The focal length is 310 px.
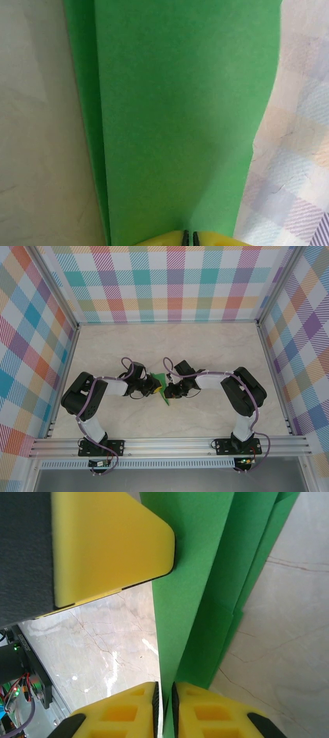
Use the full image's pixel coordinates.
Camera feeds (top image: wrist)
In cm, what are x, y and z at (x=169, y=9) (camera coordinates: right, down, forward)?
(0.1, -2.4, 6.5)

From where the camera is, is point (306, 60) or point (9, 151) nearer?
point (9, 151)

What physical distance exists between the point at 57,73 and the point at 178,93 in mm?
29

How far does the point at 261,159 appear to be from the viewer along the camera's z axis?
0.517ft

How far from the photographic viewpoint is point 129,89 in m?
0.07

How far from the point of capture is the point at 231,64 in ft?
0.27

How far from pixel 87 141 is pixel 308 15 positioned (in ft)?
0.38

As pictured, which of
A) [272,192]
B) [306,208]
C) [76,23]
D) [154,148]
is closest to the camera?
[76,23]

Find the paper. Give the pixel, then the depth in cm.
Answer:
(178, 84), 7.4 cm

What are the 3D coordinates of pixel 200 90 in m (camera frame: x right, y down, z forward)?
(0.009, -0.008, 0.079)

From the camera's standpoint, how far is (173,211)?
9.0 cm

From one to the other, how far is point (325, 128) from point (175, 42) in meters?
0.23

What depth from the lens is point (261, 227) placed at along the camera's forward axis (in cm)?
22.0

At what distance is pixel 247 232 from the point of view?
0.639ft

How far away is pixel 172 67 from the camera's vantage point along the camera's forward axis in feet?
0.23

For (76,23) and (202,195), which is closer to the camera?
(76,23)

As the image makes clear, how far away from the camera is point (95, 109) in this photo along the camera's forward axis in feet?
0.21

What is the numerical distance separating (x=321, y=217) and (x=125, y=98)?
641 mm
